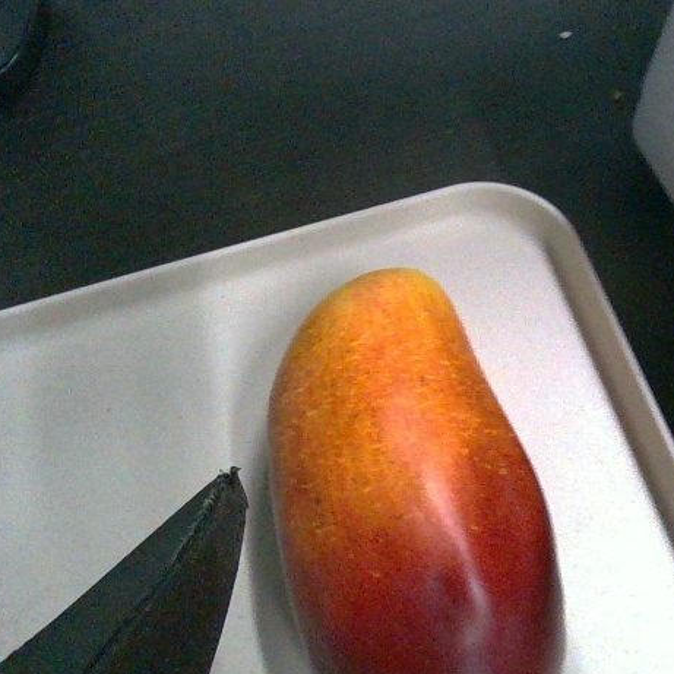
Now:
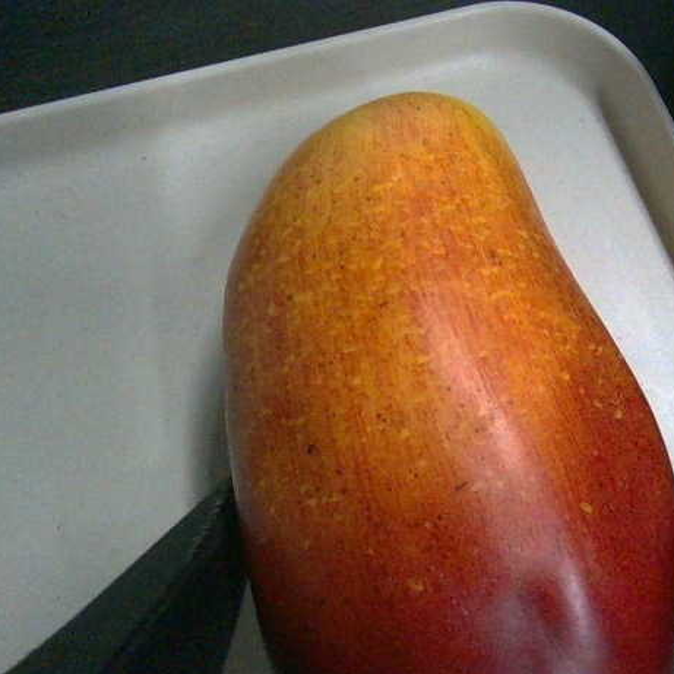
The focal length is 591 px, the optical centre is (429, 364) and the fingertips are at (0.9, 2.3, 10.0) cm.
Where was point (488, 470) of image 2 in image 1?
[414, 507]
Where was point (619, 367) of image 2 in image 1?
[508, 442]
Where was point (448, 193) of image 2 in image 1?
[396, 343]
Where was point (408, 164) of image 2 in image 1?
[372, 326]
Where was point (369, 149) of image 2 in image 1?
[349, 318]
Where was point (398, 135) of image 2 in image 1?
[367, 307]
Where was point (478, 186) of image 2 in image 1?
[416, 335]
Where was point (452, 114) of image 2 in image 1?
[403, 288]
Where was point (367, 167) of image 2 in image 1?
[348, 330]
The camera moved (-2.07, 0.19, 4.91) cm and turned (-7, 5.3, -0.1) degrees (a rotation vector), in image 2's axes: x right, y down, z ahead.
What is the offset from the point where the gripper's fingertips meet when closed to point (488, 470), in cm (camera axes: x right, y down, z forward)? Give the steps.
Match in image 1: (414, 507)
Lens distortion: small
With the camera's turn undone = (414, 507) rotated by (7, -5.3, 0.1) degrees = (360, 433)
Parallax in x = 360 − 488 = -128 px
Pixels from centre = 360 − 429 = -69 px
Depth = (focal length × move right − pixels from centre × move ahead) / parallax = (591 × (-2.07) − (-69) × 4.91) / (-128) = (-1223.37 − (-338.79)) / (-128) = -884.58 / (-128) = 6.9 cm
Right of the camera = (x − centre x) × depth / focal length = (488 − 429) × 6.9 / 591 = 0.7 cm
Down from the camera = (y − centre y) × depth / focal length = (470 − 364) × 6.9 / 591 = 1.2 cm
Offset = (right, down, depth) − fingertips = (0.7, 1.2, 6.9) − (0.9, 2.3, 10.0) = (-0.2, -1.1, -3.1) cm
If I closed now, would that point be between the fingertips? no
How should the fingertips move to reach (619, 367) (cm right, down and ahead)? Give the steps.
Match in image 1: (508, 442)
Lens distortion: small
With the camera's turn undone = (508, 442) rotated by (7, -5.3, 0.1) degrees = (452, 369)
Parallax in x = 452 − 619 = -167 px
Pixels from centre = 452 − 429 = 23 px
Depth = (focal length × move right − pixels from centre × move ahead) / parallax = (591 × (-2.07) − 23 × 4.91) / (-167) = (-1223.37 − 112.93) / (-167) = -1336.3 / (-167) = 8.0 cm
Right of the camera = (x − centre x) × depth / focal length = (619 − 429) × 8.0 / 591 = 2.6 cm
Down from the camera = (y − centre y) × depth / focal length = (367 − 364) × 8.0 / 591 = 0.0 cm
Offset = (right, down, depth) − fingertips = (2.6, 0.0, 8.0) − (0.9, 2.3, 10.0) = (1.7, -2.3, -2.0) cm
If I closed now, would that point be between the fingertips? no
